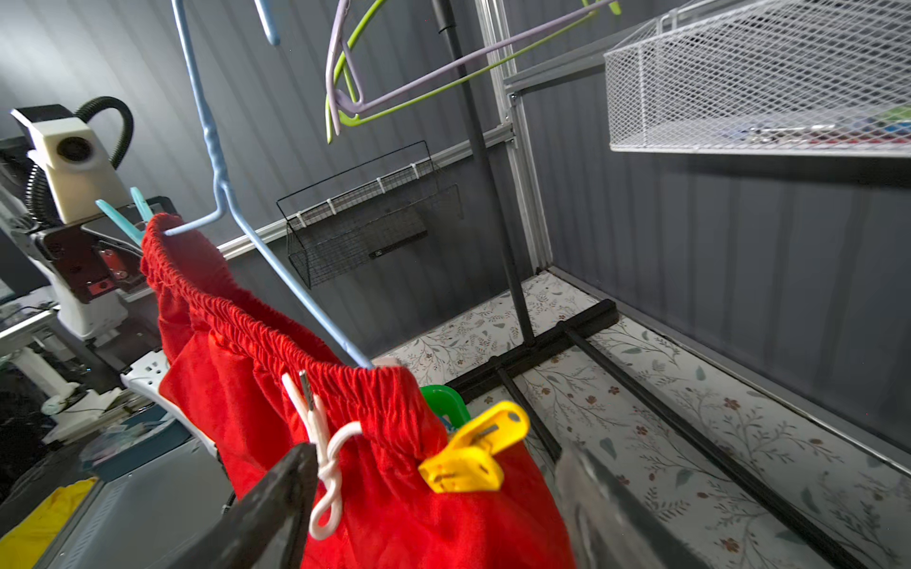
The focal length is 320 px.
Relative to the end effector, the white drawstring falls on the left.
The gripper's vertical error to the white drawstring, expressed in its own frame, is 6.6 cm down.
